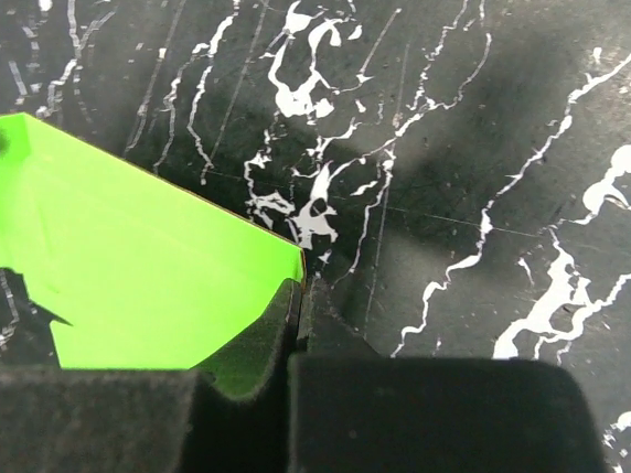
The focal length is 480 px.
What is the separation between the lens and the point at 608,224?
16.3cm

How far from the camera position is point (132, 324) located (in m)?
0.207

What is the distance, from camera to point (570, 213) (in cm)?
16.7

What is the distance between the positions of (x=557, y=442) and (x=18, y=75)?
29.2 centimetres

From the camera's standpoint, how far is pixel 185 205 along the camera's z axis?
0.570ft

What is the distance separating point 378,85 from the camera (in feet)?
0.587

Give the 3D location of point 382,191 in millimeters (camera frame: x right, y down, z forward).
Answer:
(27, -18, 192)

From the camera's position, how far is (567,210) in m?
0.167

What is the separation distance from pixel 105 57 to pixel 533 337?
0.225 metres

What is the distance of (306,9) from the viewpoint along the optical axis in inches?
7.09

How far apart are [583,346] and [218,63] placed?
185mm

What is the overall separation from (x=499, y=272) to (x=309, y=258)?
81 millimetres

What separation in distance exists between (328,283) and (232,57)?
105 millimetres

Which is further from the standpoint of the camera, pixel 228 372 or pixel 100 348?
pixel 100 348

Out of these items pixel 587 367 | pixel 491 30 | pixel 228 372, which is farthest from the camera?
pixel 587 367

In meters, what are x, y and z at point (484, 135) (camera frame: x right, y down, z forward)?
(0.061, -0.037, 0.170)

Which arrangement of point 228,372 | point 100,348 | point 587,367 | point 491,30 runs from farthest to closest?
point 100,348 > point 587,367 > point 491,30 > point 228,372

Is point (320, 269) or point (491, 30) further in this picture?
point (320, 269)

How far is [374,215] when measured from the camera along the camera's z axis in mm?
196

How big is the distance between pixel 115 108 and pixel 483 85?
0.553 ft

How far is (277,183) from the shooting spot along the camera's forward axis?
21.0cm

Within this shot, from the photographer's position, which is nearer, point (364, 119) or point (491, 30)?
point (491, 30)

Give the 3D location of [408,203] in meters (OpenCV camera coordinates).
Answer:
(0.037, -0.013, 0.189)
